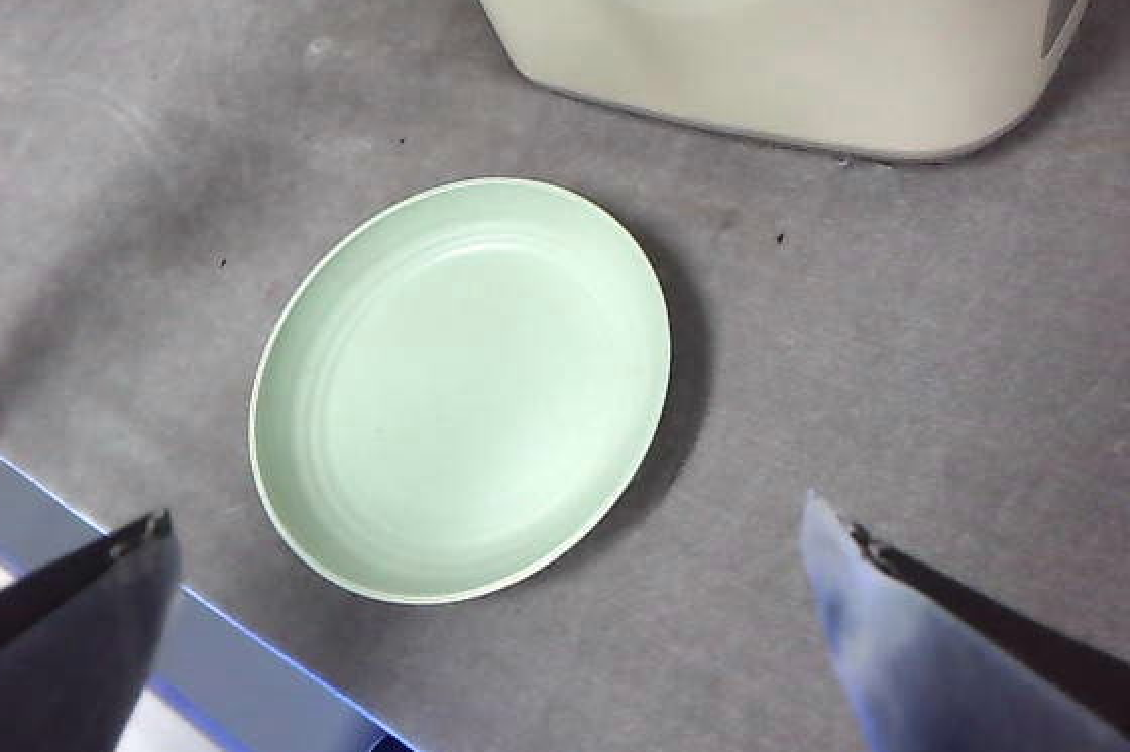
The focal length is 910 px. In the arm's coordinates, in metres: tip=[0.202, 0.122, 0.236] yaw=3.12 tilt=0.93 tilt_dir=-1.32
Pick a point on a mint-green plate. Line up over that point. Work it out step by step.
Mint-green plate: at (465, 373)
Going straight down, the gripper lands at: (709, 737)
Offset right in the picture ≈ -0.091 m
Offset up in the picture ≈ 0.153 m
Picture right, in the arm's axes = (cos(yaw), sin(yaw)) = (cos(3.12), sin(3.12)) = (-1.000, 0.022)
Picture up, in the arm's axes = (-sin(yaw), cos(yaw)) = (-0.022, -1.000)
Move = offset right × picture right + offset up × picture up = -0.091 × (-1.000, 0.022) + 0.153 × (-0.022, -1.000) = (0.088, -0.155) m
New position = tip + move = (0.202, 0.122) + (0.088, -0.155) = (0.290, -0.033) m
Distance to move = √(0.088² + (-0.155)²) = 0.178 m
Lined up before the move (within 0.02 m)? 0.178 ≥ 0.02, so no
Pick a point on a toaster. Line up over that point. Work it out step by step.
Toaster: at (884, 19)
Going straight down, the gripper lands at: (709, 737)
Offset right in the picture ≈ 0.093 m
Offset up in the picture ≈ 0.206 m
Picture right, in the arm's axes = (cos(yaw), sin(yaw)) = (cos(3.12), sin(3.12)) = (-1.000, 0.022)
Picture up, in the arm's axes = (-sin(yaw), cos(yaw)) = (-0.022, -1.000)
Move = offset right × picture right + offset up × picture up = 0.093 × (-1.000, 0.022) + 0.206 × (-0.022, -1.000) = (-0.098, -0.204) m
New position = tip + move = (0.202, 0.122) + (-0.098, -0.204) = (0.104, -0.082) m
Distance to move = √((-0.098)² + (-0.204)²) = 0.226 m
Lined up before the move (within 0.02 m)? 0.226 ≥ 0.02, so no
